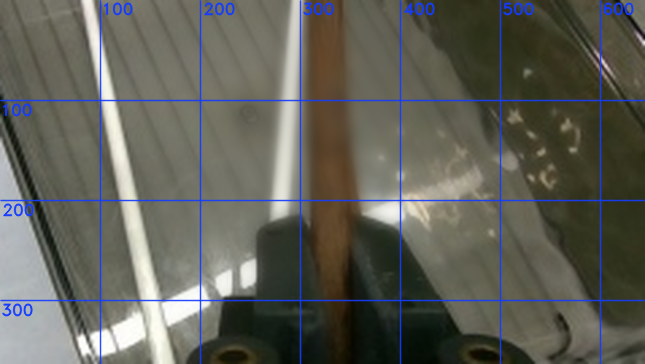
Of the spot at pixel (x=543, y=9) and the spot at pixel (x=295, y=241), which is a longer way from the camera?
The spot at pixel (x=543, y=9)
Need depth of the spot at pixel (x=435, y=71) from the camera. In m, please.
0.243 m
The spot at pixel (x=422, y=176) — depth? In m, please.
0.229 m
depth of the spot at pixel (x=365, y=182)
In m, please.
0.223 m
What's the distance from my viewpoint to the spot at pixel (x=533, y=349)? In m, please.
0.211 m
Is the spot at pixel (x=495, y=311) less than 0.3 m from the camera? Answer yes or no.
Yes
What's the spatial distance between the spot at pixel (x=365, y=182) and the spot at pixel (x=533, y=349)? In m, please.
0.085 m
